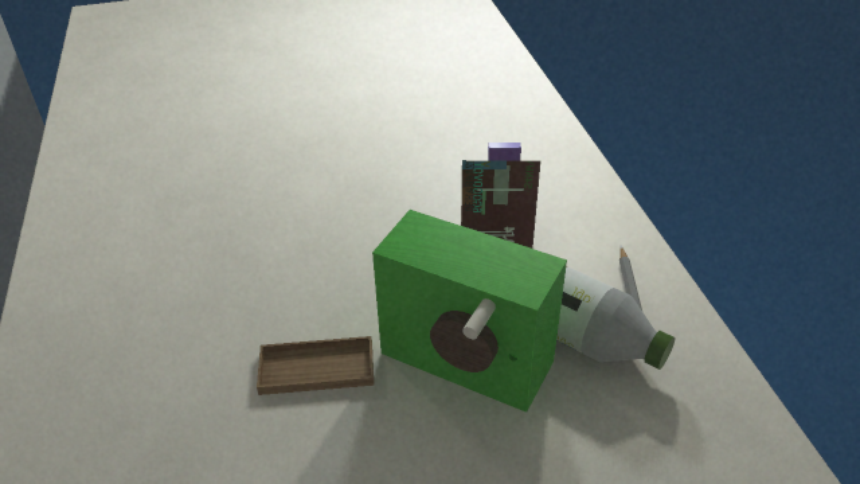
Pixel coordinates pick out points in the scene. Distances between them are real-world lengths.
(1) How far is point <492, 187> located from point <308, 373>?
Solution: About 9.4 inches
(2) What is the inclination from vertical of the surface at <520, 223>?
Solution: About 0 degrees
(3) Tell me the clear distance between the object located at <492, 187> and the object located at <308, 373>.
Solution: About 5.6 inches
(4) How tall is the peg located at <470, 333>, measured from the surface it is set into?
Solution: About 1.3 inches
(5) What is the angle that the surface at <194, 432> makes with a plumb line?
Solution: About 90 degrees
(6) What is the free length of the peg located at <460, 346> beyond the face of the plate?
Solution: About 0.5 inches
